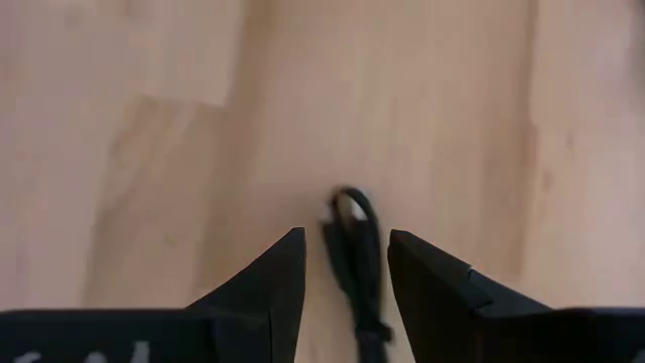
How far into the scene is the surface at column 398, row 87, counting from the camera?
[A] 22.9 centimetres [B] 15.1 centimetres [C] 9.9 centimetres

B

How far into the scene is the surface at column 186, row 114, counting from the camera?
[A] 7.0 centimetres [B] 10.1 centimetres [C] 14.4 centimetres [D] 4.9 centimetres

C

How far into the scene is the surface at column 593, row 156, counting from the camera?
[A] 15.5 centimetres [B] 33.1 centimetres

A

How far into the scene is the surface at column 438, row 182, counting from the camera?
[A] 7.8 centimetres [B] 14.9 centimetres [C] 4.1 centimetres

B

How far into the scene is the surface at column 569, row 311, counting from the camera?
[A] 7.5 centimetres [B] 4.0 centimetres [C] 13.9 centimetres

B

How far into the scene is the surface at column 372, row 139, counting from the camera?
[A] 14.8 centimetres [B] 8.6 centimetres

A

